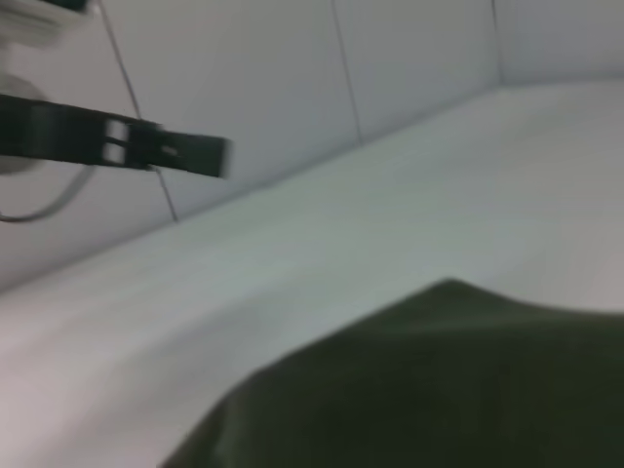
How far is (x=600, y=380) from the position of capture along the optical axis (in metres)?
0.318

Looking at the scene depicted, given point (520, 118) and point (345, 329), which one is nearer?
point (345, 329)

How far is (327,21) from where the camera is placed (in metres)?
1.020

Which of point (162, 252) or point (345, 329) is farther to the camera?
point (162, 252)

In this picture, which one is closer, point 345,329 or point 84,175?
point 345,329

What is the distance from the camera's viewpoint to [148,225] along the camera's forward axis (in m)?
0.903

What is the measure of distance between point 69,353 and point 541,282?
416mm

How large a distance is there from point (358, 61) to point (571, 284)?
2.430ft

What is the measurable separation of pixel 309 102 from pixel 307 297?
587 mm

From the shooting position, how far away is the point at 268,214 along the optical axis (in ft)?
2.661

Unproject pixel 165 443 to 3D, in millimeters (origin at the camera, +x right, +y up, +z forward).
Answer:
(-94, -128, 368)

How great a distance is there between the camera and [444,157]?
0.852m

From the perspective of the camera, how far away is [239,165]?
971 mm

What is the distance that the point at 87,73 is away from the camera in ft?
2.691

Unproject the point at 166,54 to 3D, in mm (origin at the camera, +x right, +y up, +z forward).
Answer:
(-223, 268, 876)

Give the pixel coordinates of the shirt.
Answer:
(439, 391)

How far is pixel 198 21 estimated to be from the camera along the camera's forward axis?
0.895 meters

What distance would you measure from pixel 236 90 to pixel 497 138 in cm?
41.2
